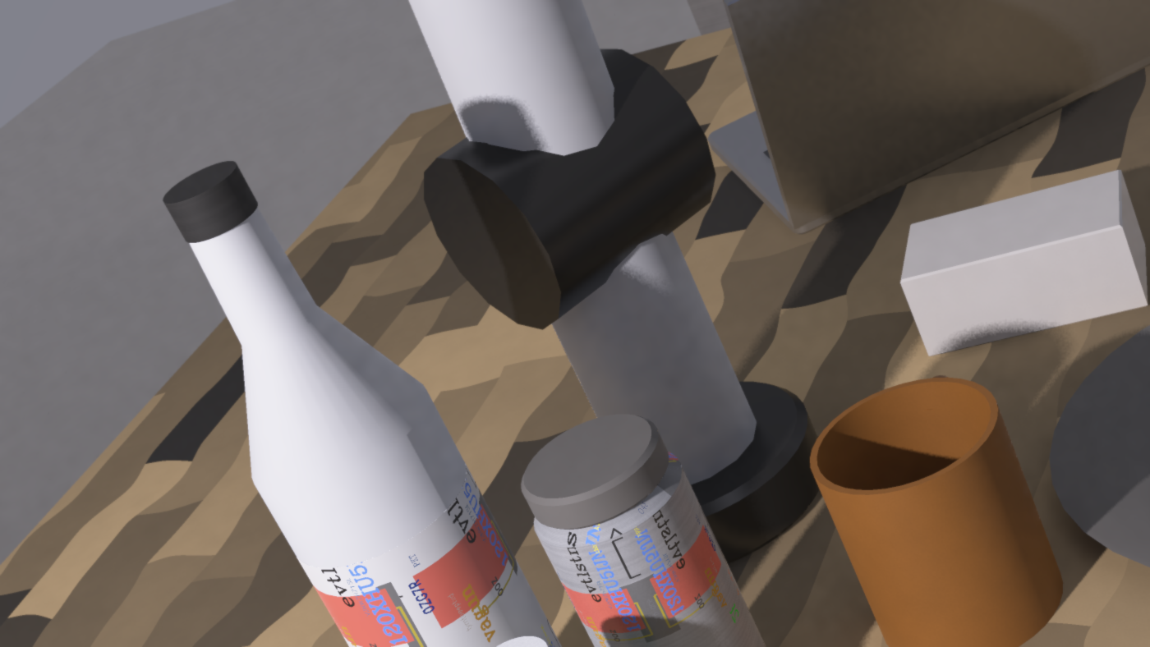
Work out how far the laptop near <905, 88> is from the camera's viewpoint.
roughly 110.7 cm
What's the depth to the block near <1025, 264>?
roughly 93.1 cm
Need the farther of point <1001, 262> and the mug near <942, 526> from the camera.
point <1001, 262>
Who's closer to the camera, the bottle near <352, 451> or point <986, 130>?
the bottle near <352, 451>
